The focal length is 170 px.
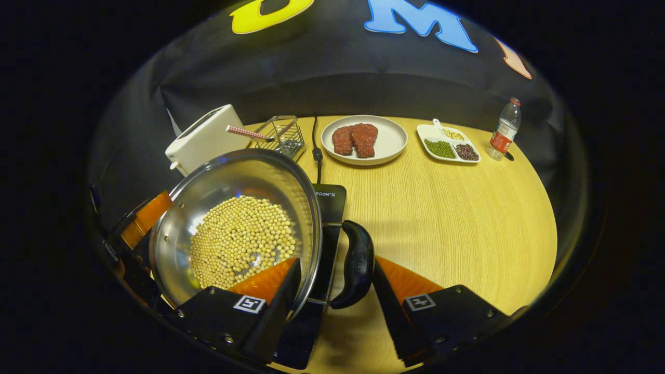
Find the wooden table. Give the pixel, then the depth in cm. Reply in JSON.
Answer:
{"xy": [457, 218], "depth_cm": 22.9}

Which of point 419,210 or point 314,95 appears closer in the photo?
point 419,210

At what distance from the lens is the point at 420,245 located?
0.217 meters

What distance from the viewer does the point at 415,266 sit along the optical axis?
0.198m

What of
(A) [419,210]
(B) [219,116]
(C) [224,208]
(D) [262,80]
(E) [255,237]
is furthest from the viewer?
(D) [262,80]

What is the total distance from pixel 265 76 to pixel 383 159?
18.32 inches

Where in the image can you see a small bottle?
(505, 129)

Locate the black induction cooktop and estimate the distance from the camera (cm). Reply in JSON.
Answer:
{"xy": [330, 202], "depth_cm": 22.9}

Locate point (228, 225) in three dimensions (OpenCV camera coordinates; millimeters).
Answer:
(-158, 59, 209)

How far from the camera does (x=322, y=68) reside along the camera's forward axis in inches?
13.60

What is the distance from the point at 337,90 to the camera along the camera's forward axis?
40.9 cm

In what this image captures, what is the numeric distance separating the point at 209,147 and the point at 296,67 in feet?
1.145

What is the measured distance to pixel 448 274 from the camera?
17.5 cm

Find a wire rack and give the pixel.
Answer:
[283, 136]

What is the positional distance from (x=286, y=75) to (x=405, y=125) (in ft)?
1.316

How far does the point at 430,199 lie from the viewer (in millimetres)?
265

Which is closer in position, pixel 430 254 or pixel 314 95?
pixel 430 254

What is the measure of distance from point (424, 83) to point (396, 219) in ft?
1.446

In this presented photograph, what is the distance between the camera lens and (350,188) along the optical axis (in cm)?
31.0

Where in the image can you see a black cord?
(316, 150)

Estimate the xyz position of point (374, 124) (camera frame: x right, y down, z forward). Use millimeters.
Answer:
(115, -212, 420)

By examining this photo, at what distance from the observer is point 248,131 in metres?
0.267
